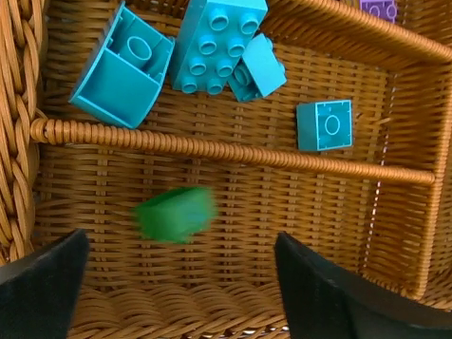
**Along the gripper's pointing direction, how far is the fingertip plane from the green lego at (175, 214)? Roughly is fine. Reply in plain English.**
Along the tool axis, the green lego at (175, 214) sits beyond the tool tip by 3 centimetres.

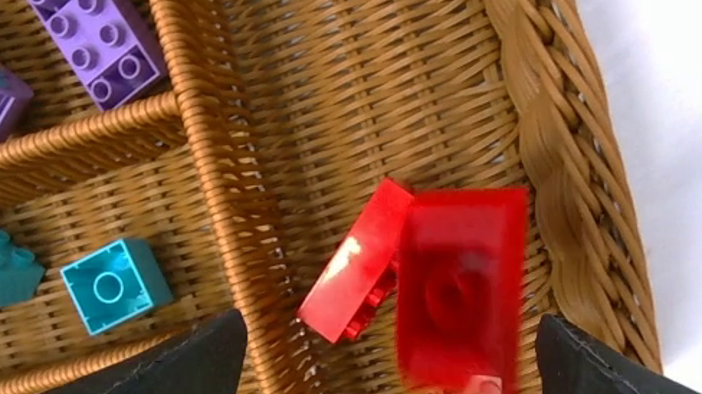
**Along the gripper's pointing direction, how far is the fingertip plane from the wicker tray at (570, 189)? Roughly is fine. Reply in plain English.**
Along the tool axis, the wicker tray at (570, 189) sits beyond the tool tip by 5 centimetres.

